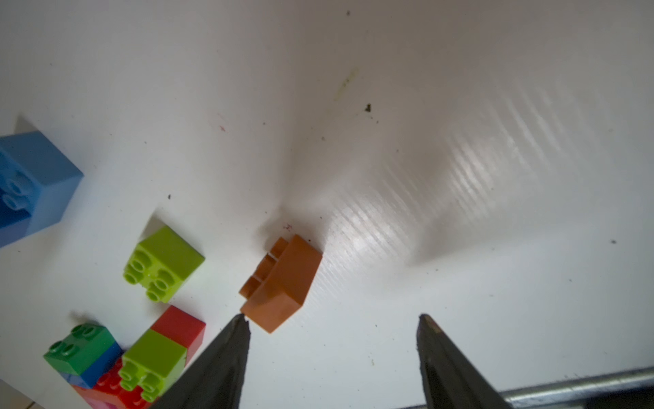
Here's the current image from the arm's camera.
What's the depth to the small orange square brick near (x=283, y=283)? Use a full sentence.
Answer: The image puts the small orange square brick near (x=283, y=283) at a depth of 102 mm.
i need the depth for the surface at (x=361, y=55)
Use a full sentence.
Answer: Seen from the camera, the surface at (x=361, y=55) lies at a depth of 87 mm.
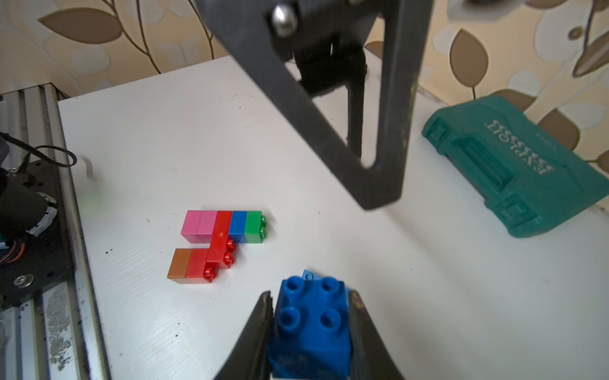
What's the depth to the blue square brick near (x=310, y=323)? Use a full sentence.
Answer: The image puts the blue square brick near (x=310, y=323) at a depth of 81 mm.
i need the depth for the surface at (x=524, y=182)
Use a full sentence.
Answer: Seen from the camera, the surface at (x=524, y=182) lies at a depth of 329 mm.
